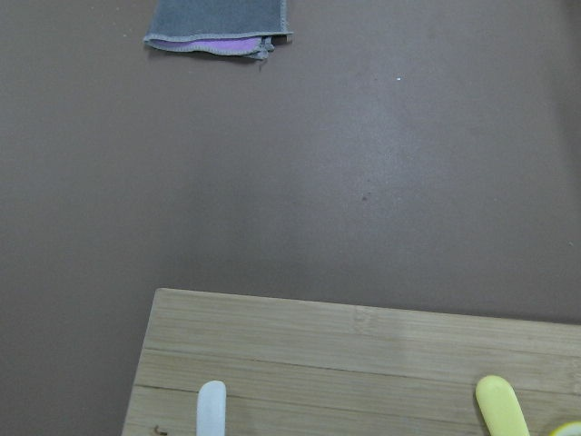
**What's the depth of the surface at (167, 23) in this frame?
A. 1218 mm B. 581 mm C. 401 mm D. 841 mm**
C

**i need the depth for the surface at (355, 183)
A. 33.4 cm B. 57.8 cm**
A

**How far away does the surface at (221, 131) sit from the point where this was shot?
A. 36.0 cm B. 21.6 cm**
A

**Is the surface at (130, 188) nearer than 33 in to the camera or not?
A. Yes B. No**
A

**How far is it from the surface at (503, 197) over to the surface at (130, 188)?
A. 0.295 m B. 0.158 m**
A

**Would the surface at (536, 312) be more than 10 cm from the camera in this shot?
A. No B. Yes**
B

